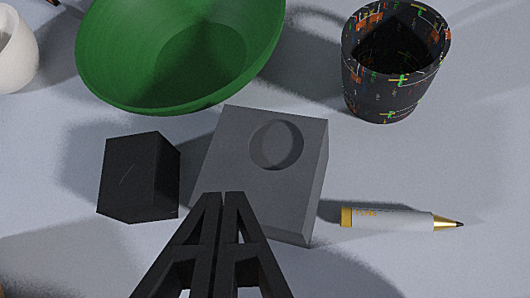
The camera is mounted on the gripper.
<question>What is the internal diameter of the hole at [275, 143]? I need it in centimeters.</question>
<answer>4 cm</answer>
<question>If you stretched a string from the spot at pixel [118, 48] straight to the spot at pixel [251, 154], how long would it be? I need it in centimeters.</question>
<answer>21 cm</answer>
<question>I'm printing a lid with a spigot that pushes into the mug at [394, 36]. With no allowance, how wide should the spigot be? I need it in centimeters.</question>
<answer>7 cm</answer>
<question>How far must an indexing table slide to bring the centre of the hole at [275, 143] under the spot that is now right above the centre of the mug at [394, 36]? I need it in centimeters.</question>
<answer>12 cm</answer>
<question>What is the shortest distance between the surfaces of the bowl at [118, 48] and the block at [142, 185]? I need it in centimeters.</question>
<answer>1 cm</answer>
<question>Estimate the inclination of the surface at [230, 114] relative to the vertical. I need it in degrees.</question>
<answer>90°</answer>
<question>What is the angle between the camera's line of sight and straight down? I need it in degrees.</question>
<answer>26°</answer>
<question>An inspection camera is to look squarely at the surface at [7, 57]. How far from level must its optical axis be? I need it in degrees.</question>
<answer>3°</answer>
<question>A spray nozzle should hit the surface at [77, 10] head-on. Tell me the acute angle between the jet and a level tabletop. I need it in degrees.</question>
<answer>0°</answer>
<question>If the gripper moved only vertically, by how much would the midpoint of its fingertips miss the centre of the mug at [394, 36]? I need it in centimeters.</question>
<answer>17 cm</answer>
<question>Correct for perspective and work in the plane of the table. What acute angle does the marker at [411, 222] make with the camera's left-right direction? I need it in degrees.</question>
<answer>6°</answer>
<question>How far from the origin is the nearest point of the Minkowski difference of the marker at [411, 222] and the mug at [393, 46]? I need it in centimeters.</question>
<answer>8 cm</answer>
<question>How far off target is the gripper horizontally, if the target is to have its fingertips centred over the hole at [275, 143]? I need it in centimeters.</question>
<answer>7 cm</answer>
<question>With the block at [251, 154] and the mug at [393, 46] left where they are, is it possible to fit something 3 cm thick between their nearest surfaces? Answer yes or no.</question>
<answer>Yes</answer>
